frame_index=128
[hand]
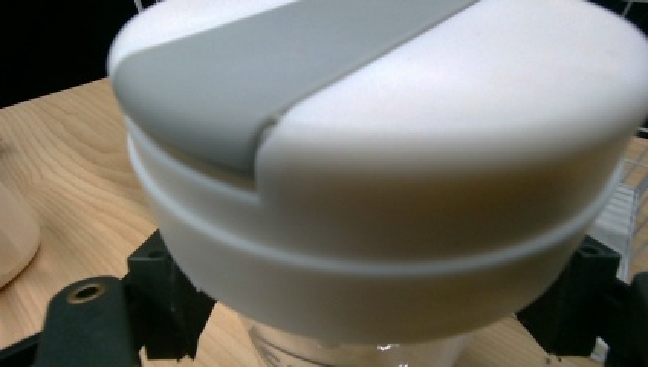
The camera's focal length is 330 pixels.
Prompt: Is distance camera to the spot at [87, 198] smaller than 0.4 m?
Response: Yes.

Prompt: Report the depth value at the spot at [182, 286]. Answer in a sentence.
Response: The spot at [182, 286] is at a depth of 0.072 m.

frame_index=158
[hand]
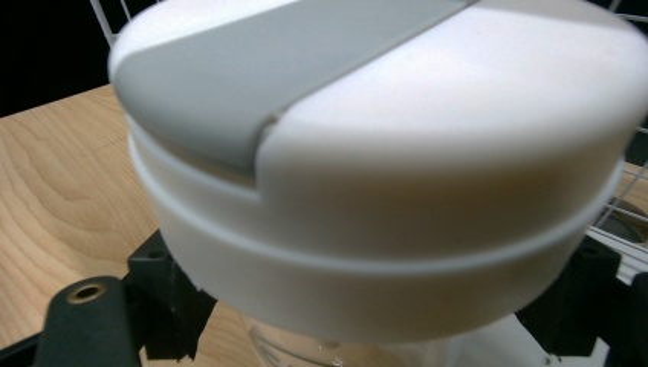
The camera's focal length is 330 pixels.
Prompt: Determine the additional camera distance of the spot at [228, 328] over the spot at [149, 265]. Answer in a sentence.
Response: The spot at [228, 328] is farther from the camera than the spot at [149, 265] by 0.120 m.

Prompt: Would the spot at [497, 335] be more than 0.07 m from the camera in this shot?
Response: Yes.

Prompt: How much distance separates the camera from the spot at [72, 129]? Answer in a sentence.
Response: The spot at [72, 129] lies at roughly 0.358 m from the camera.

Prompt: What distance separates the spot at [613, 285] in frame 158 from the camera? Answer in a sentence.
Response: The distance between the lens and the spot at [613, 285] in frame 158 is 0.069 m.

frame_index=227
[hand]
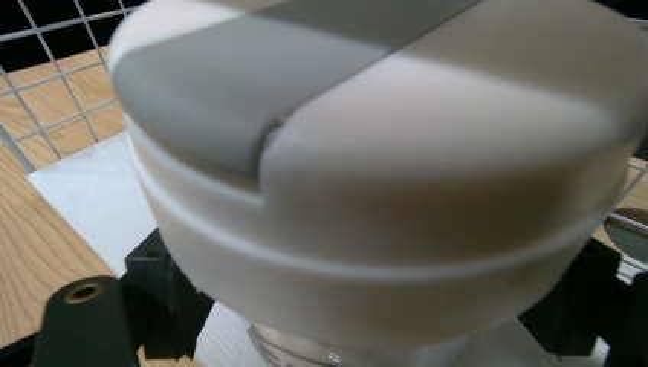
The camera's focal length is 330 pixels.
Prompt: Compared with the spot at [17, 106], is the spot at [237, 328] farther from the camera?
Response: No.

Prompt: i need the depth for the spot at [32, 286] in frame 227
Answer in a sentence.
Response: Looking through the camera, the spot at [32, 286] in frame 227 is about 0.164 m away.

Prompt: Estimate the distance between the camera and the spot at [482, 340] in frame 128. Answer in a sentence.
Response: The camera is separated from the spot at [482, 340] in frame 128 by 0.181 m.

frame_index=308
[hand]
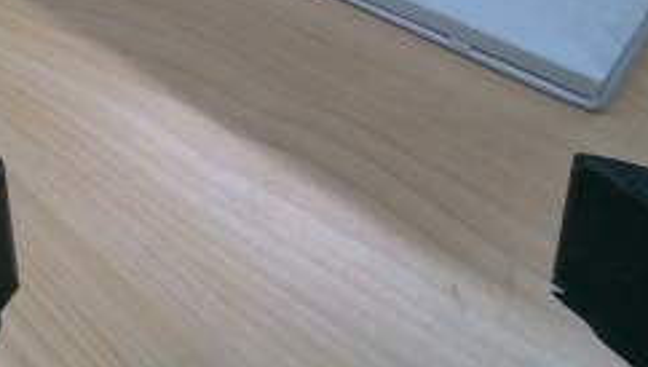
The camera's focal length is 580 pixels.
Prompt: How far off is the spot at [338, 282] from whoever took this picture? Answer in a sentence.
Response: The z-distance from the camera to the spot at [338, 282] is 0.192 m.

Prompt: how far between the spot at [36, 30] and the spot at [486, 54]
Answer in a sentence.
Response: The distance of the spot at [36, 30] from the spot at [486, 54] is about 0.200 m.

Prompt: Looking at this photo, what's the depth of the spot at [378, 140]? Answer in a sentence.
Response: The range from the camera to the spot at [378, 140] is 0.226 m.

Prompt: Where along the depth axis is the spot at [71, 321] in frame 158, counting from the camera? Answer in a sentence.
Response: The distance from the camera to the spot at [71, 321] in frame 158 is 0.054 m.

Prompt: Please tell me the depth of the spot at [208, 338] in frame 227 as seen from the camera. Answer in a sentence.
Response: The camera sees the spot at [208, 338] in frame 227 at a depth of 0.117 m.

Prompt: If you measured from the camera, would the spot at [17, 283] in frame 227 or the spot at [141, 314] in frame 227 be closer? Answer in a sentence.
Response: Comparing the spot at [17, 283] in frame 227 and the spot at [141, 314] in frame 227, the smaller distance from the camera belongs to the spot at [141, 314] in frame 227.

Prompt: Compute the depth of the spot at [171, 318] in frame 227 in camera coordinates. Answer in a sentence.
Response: The camera sees the spot at [171, 318] in frame 227 at a depth of 0.070 m.

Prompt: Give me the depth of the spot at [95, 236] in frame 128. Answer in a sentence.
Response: The spot at [95, 236] in frame 128 is at a depth of 0.246 m.

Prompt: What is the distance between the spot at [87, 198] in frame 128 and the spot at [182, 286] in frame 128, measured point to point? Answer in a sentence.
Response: Going straight from the spot at [87, 198] in frame 128 to the spot at [182, 286] in frame 128 covers 0.269 m.

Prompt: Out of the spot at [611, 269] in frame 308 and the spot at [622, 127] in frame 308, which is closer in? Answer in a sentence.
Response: Between the spot at [611, 269] in frame 308 and the spot at [622, 127] in frame 308, the lens is nearest to the spot at [611, 269] in frame 308.

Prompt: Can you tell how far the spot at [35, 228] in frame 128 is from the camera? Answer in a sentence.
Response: The depth of the spot at [35, 228] in frame 128 is 0.233 m.

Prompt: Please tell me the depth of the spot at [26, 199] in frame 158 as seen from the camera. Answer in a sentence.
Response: The spot at [26, 199] in frame 158 appears at a camera distance of 0.274 m.

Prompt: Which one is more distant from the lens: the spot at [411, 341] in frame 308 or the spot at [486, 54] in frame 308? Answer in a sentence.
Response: Comparing the spot at [486, 54] in frame 308 and the spot at [411, 341] in frame 308, the more distant object is the spot at [486, 54] in frame 308.

